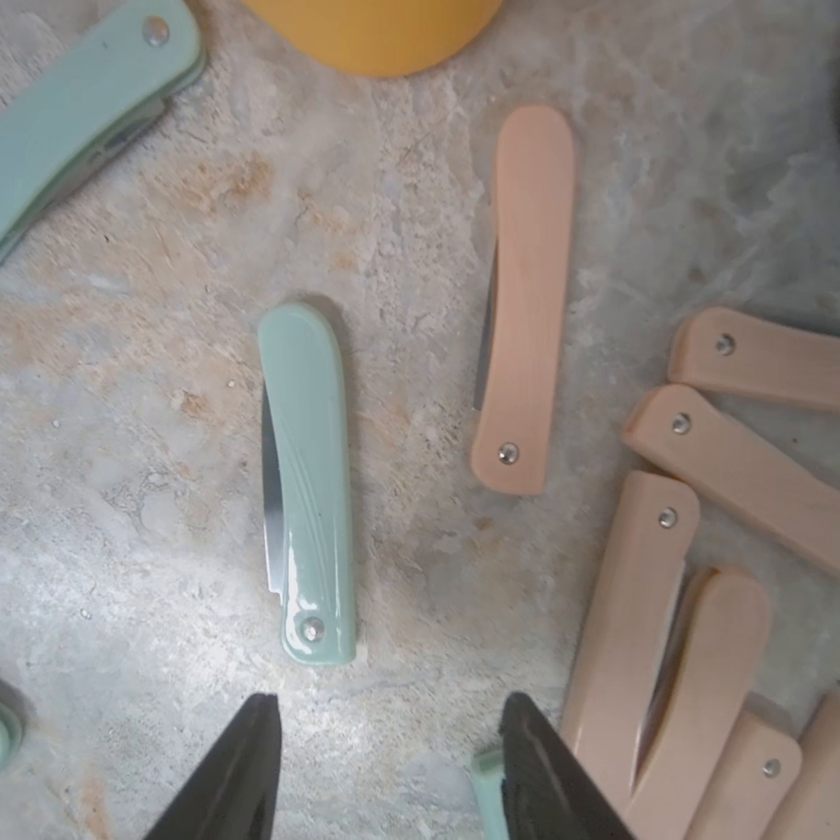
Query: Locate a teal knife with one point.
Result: (307, 479)
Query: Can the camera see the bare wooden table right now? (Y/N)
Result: N
